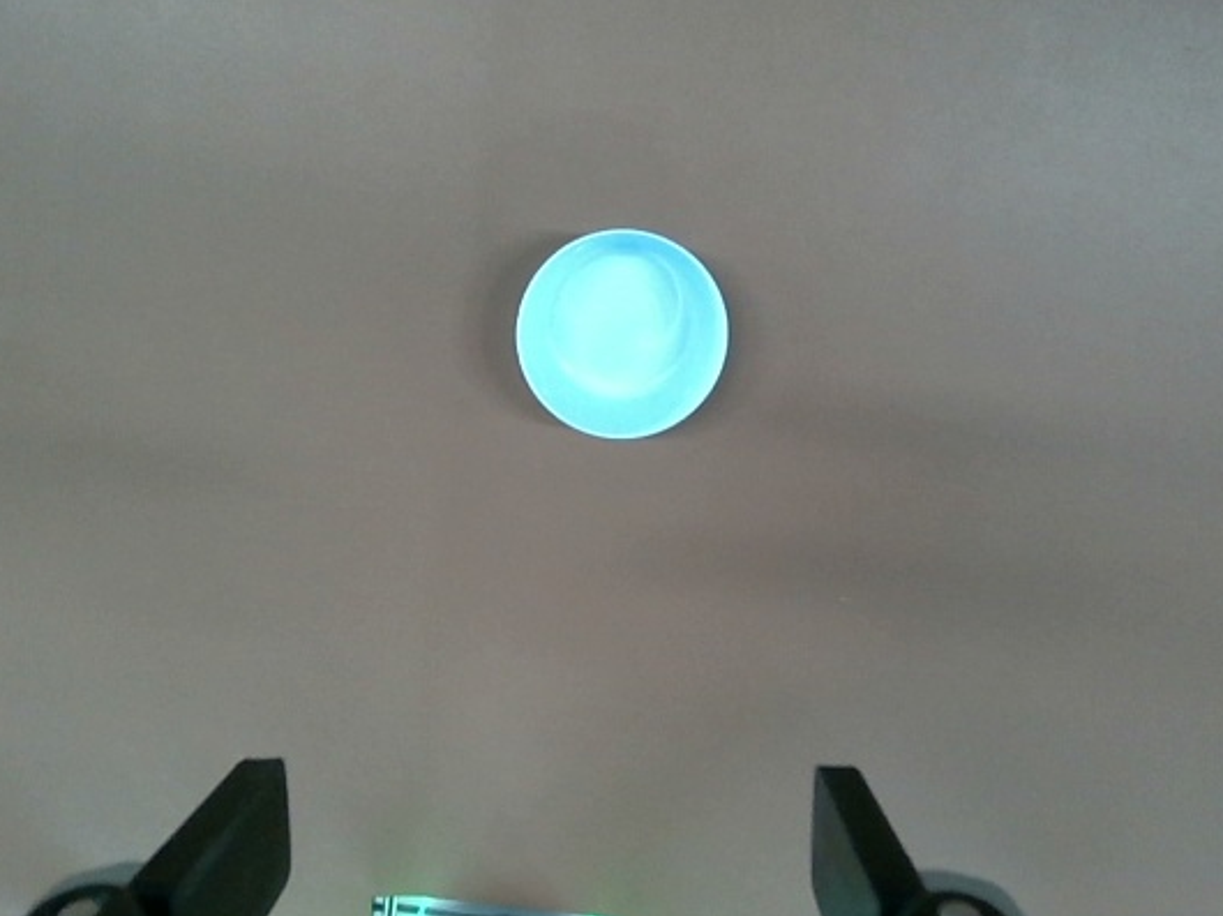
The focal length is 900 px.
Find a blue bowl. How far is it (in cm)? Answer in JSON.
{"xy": [621, 331], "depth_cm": 54.6}
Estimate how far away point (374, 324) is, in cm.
54.1
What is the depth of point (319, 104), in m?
0.50
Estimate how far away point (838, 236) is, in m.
0.53
